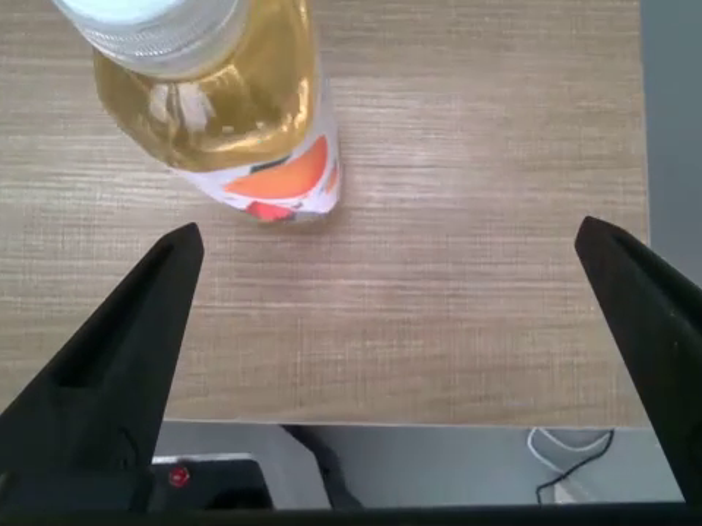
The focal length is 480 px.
Operator: Point to the bottle, then give the depth in cm.
Robot: (220,101), 12cm
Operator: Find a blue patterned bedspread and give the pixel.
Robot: I can't find the blue patterned bedspread in this picture.
